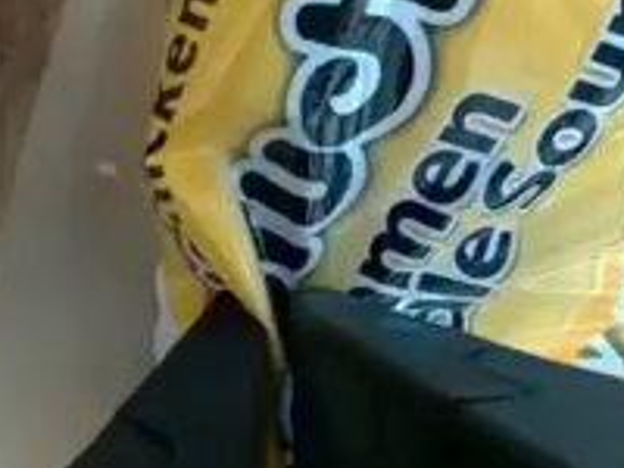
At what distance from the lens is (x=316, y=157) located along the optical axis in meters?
0.097

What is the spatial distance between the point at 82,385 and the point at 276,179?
35mm

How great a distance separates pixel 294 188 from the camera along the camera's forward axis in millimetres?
98

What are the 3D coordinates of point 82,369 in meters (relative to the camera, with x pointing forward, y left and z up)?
(0.111, 0.026, -0.015)

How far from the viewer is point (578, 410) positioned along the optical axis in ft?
0.217

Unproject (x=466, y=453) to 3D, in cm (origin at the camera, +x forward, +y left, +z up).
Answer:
(6.4, -0.9, -1.3)

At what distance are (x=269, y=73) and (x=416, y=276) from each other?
1.06 inches

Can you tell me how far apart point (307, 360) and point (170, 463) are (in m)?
0.024

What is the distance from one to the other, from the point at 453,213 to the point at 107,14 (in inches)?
1.59

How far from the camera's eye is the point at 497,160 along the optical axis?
0.347 feet

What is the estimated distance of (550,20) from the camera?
10.2 centimetres

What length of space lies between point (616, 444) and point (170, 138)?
5.1 cm

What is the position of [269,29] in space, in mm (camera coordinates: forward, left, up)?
(93, 4, 19)

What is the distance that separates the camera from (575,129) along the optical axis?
0.109 metres

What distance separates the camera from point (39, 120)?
0.315 feet

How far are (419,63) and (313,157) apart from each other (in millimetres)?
14

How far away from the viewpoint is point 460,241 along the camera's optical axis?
10.8cm

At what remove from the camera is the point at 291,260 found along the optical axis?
0.099m
